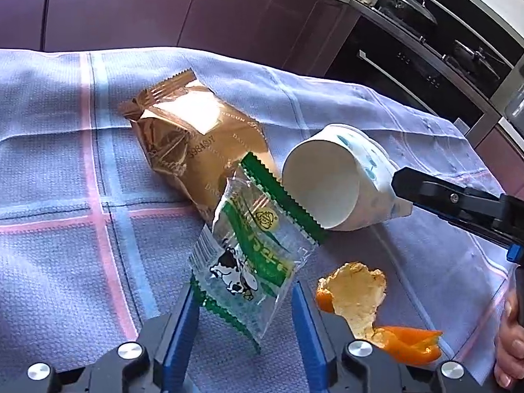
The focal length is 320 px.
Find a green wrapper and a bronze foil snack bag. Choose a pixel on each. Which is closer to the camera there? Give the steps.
Green wrapper: pixel (263, 236), depth: about 11.3 cm
Bronze foil snack bag: pixel (195, 139), depth: about 15.2 cm
Comparison: 11.3 < 15.2
Answer: green wrapper
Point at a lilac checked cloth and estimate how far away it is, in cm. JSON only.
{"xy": [7, 229], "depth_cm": 10.8}
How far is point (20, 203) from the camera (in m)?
0.118
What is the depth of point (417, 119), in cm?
40.8
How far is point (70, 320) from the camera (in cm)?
9.7
